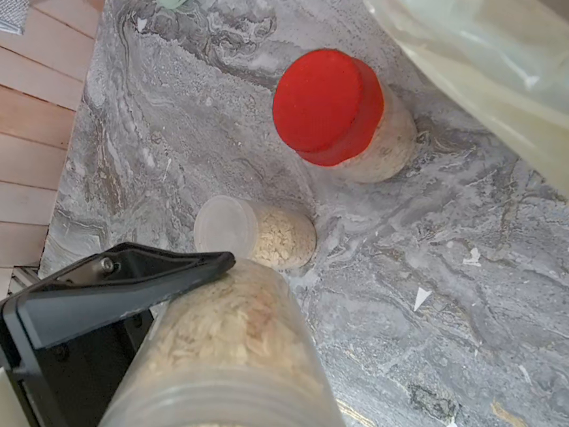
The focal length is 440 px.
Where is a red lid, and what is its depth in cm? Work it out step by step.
Location: (328, 93)
Edges: (277, 84), (374, 130)
Apparent span = sqrt((374 - 277)^2 + (130 - 84)^2) = 107 px
Physical span: about 7.2 cm
Distance = focal length * physical span / apparent span = 440 * 7.2 / 107 = 29.6 cm
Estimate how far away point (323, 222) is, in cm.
42.2
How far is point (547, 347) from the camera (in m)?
0.31
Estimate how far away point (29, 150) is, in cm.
72.9
